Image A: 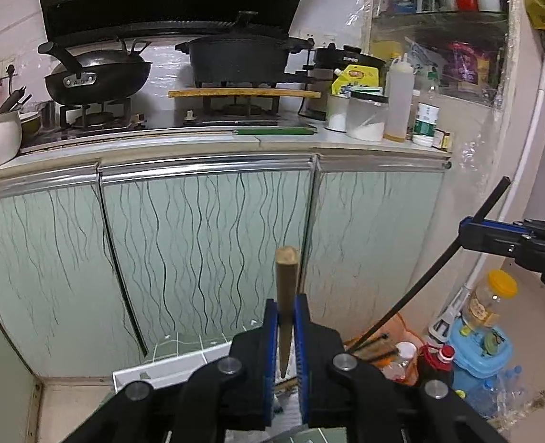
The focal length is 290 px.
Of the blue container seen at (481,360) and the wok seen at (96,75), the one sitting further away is the blue container.
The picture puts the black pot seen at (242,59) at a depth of 67.7 cm.
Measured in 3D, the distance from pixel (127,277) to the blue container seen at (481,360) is 103.1 cm.
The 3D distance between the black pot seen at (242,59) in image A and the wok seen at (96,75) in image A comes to 36.9 cm.
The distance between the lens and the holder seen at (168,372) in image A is 26.0 cm.
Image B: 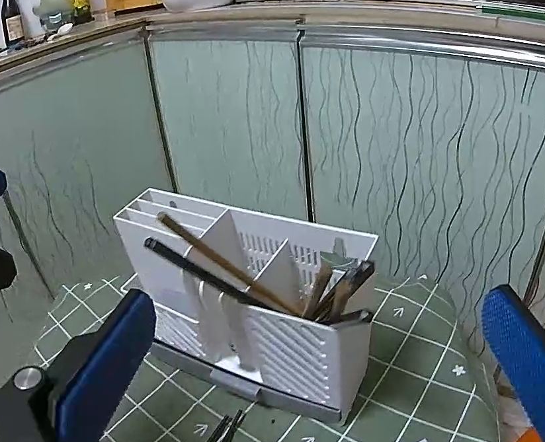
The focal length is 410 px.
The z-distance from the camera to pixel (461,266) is 64.8 cm.
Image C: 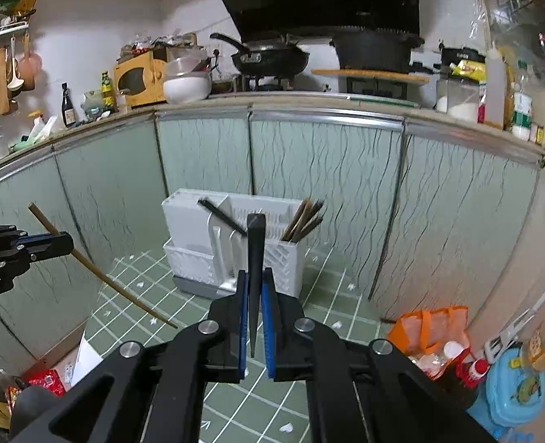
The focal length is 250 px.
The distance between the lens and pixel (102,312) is 39.4 cm.
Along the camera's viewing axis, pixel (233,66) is 114.5 cm out.
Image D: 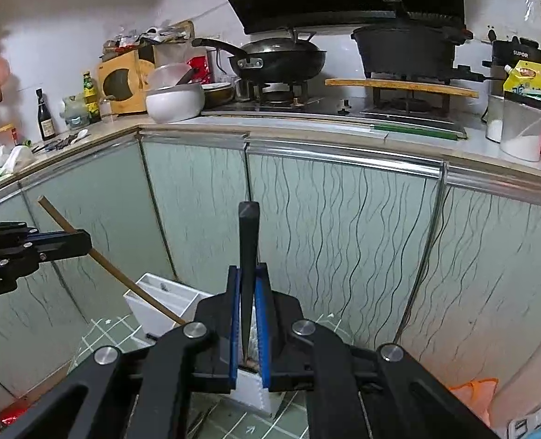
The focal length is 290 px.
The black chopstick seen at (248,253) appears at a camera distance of 10.1 cm.
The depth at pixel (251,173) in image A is 59.1 cm.
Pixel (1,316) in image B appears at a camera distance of 77.7 cm.
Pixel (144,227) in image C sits 97.7 cm from the camera.
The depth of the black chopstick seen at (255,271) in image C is 10.6 cm.
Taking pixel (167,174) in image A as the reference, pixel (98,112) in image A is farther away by 17.4 cm.
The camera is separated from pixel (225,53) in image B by 74.6 cm.
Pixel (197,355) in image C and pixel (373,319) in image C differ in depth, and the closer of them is pixel (197,355) in image C.
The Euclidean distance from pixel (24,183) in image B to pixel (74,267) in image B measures 25.3 cm.
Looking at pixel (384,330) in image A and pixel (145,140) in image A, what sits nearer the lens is pixel (145,140) in image A.
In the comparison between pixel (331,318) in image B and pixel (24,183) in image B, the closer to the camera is pixel (331,318) in image B.
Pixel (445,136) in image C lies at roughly 47.8 cm from the camera.
